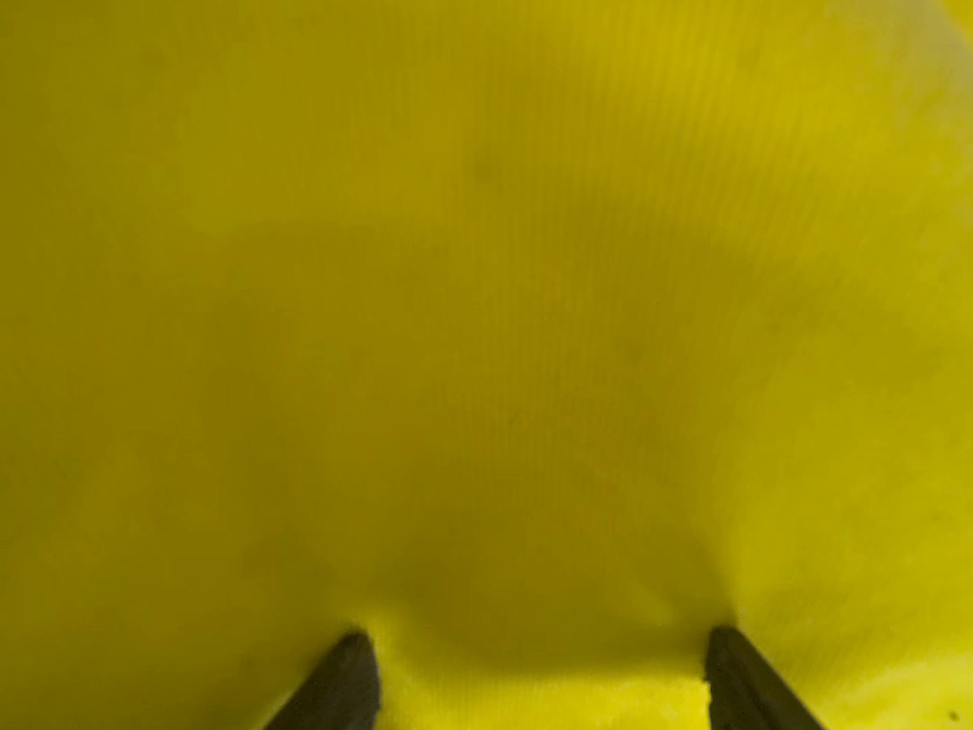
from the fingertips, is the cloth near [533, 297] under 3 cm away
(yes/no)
no
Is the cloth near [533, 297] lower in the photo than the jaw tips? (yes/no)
no
